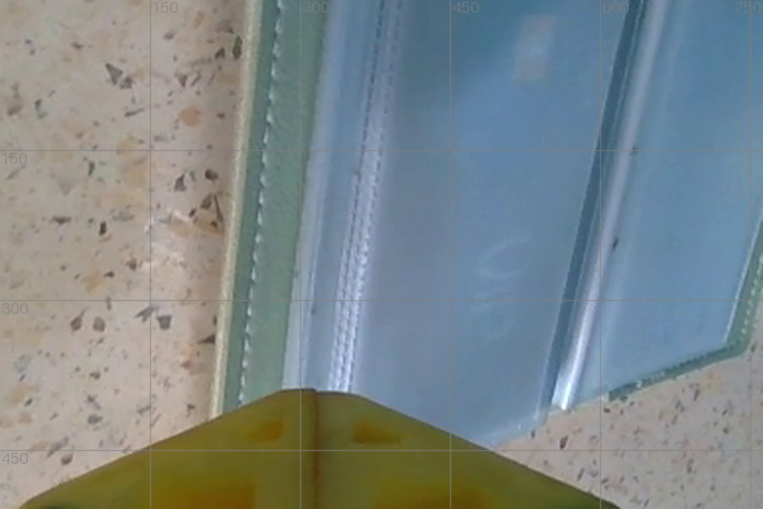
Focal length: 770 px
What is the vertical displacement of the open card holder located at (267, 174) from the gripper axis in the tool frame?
That's 22 millimetres up, gripper frame.
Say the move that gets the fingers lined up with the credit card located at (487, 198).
28 millimetres right and 8 millimetres up.
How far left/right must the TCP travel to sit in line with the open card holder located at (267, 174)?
That's 7 millimetres left.
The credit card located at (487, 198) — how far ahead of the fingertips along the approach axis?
Something like 43 millimetres.
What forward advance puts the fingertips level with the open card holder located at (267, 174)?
Roughly 25 millimetres.
